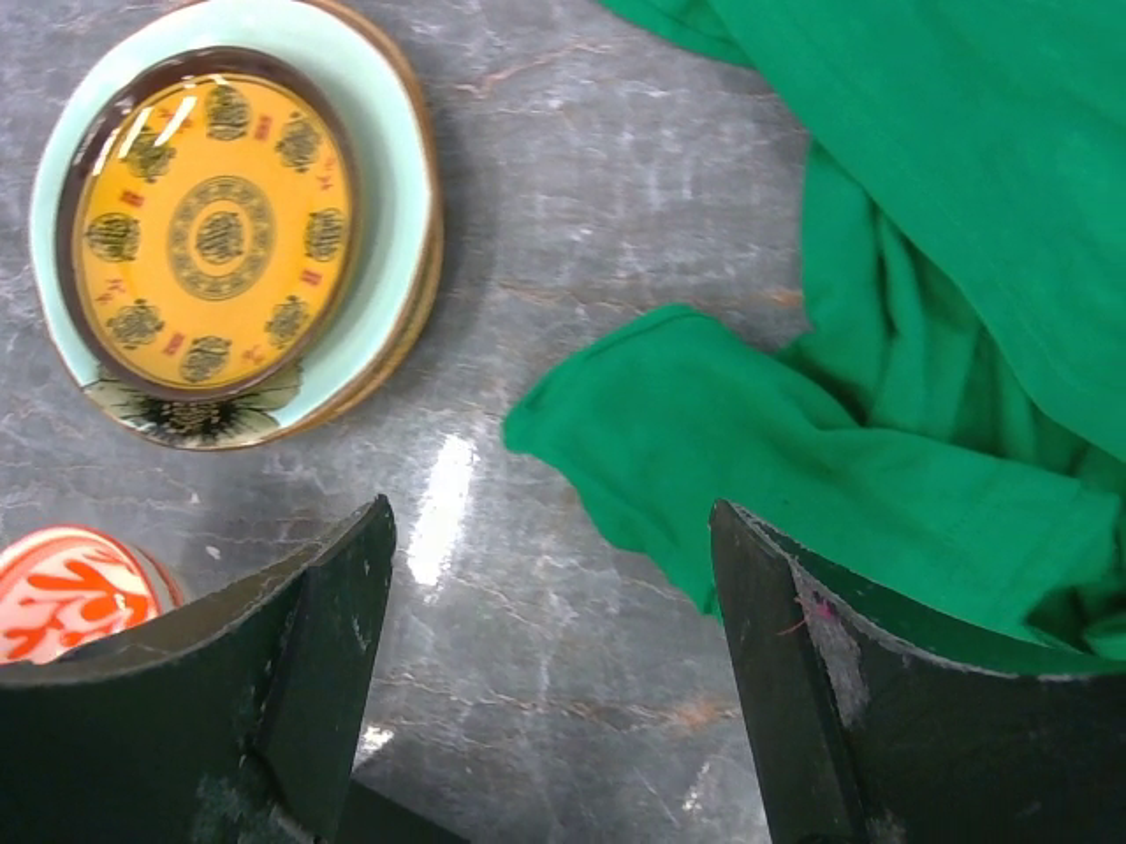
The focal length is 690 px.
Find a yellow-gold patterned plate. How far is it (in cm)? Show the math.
Pixel: (208, 203)
Edges: (189, 401), (226, 48)
Span in the image = √((226 - 189)² + (401 - 48)²) = 355 px
Real span ≈ 15.2 cm
Distance = focal length × real span / span in the image = 690 × 15.2 / 355 = 29.5 cm
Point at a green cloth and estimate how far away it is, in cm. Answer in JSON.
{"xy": [933, 440], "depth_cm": 22.5}
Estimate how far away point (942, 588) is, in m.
0.216
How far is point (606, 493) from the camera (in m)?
0.234
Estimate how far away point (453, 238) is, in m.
0.303
